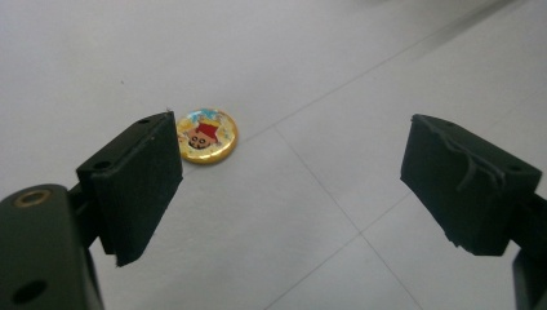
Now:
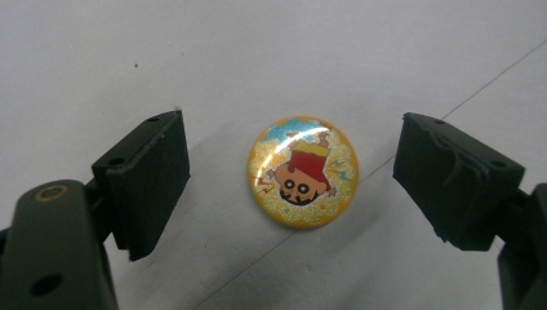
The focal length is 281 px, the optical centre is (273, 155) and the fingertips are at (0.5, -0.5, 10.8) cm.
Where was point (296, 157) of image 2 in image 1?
[201, 126]
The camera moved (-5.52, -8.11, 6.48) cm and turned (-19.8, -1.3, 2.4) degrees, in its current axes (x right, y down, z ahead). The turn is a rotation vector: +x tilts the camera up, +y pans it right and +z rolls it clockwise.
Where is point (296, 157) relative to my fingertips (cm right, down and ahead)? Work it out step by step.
Same point in image 1: (201, 126)
Lens distortion: small
Without the rotation = (201, 126) rotated by (19.8, 1.3, -2.4) degrees = (197, 24)
Disparity in y = 24 - 157 = -133 px
Pixels from centre = 24 - 155 = -131 px
Depth = (focal length * move down - pixels from centre * move ahead) / disparity = (281 * (-8.11) - (-131) * 6.48) / (-133) = (-2278.91 - (-848.88)) / (-133) = -1430.03 / (-133) = 10.8 cm
Right of the camera = (x - centre x) * depth / focal length = (296 - 273) * 10.8 / 281 = 0.9 cm
Down from the camera = (y - centre y) * depth / focal length = (157 - 155) * 10.8 / 281 = 0.1 cm
From the fingertips = (right, down, depth) - fingertips = (0.9, 0.1, 10.8) - (0.5, -0.5, 10.8) = (0.4, 0.6, 0.0) cm
Would the fingertips close on that exact spot? yes
